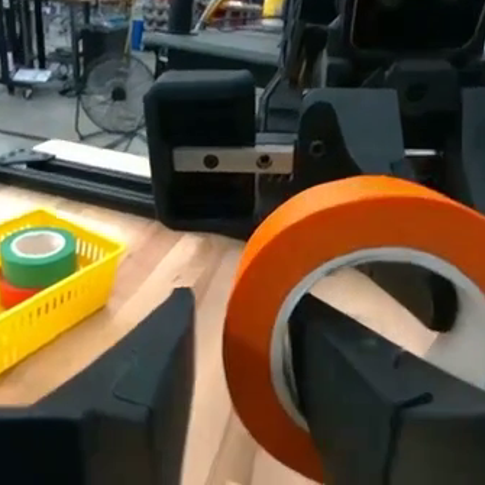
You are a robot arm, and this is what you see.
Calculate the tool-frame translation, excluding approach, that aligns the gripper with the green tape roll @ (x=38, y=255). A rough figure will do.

Left 14 cm, down 9 cm

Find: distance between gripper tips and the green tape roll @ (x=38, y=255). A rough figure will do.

Around 30 cm

